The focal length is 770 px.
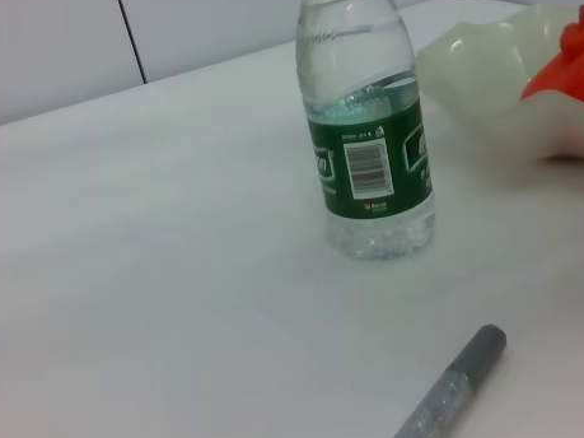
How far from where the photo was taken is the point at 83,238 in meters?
0.52

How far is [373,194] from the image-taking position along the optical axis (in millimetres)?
390

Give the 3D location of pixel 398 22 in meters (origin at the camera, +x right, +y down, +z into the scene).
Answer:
(0.052, -0.095, 0.370)

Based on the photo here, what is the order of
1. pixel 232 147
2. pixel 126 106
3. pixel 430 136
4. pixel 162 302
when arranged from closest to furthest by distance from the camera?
1. pixel 162 302
2. pixel 430 136
3. pixel 232 147
4. pixel 126 106

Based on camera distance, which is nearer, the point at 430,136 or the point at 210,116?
the point at 430,136

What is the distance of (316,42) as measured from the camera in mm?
367

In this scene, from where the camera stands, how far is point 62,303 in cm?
44.5

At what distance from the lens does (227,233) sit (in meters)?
0.48

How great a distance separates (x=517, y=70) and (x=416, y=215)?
0.761 feet

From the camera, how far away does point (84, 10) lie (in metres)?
0.82

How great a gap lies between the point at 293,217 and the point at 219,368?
148 millimetres

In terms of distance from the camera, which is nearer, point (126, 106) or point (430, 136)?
point (430, 136)

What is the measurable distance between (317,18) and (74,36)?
537 millimetres

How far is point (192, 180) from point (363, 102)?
234 mm

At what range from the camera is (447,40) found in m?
0.57

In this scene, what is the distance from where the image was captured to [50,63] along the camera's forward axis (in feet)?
2.73

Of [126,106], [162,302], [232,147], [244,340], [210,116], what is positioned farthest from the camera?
[126,106]

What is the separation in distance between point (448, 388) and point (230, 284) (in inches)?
6.34

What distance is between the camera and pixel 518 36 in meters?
0.58

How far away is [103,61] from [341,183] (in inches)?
21.10

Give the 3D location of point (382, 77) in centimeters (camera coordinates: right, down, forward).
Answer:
(4.3, -6.8, 36.7)

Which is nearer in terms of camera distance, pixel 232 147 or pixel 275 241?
pixel 275 241

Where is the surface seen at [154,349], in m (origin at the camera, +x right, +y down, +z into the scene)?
(-0.067, 0.064, 0.382)
